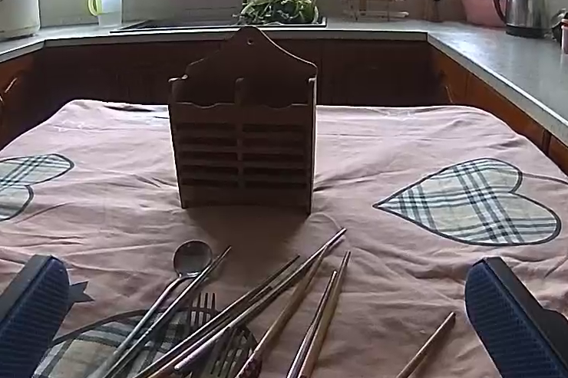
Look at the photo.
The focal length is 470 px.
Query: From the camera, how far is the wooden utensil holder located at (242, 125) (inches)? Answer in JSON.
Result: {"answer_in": 18.4}
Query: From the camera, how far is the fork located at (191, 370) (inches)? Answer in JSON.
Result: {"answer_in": 10.8}
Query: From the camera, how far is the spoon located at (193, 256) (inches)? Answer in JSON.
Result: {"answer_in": 15.7}
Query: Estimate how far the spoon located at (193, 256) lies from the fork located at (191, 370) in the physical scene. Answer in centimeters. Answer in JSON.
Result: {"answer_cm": 13.3}
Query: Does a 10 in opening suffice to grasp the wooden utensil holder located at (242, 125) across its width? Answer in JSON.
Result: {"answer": true}
